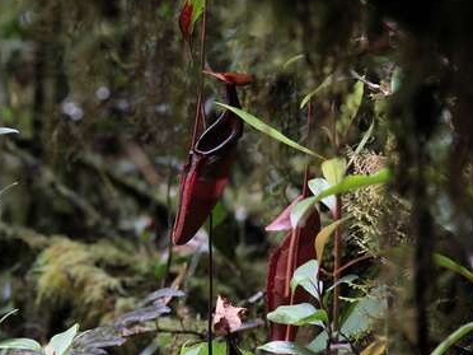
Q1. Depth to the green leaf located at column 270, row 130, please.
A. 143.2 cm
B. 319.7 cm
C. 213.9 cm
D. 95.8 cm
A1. D.

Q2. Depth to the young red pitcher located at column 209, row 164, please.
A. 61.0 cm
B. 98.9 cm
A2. B.

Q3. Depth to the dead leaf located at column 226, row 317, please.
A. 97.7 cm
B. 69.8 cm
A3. A.

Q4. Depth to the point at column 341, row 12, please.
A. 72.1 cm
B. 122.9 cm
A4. A.

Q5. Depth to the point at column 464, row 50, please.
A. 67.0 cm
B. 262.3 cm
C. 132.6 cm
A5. A.

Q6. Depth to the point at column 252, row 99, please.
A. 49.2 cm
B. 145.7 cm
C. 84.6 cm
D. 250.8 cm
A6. B.

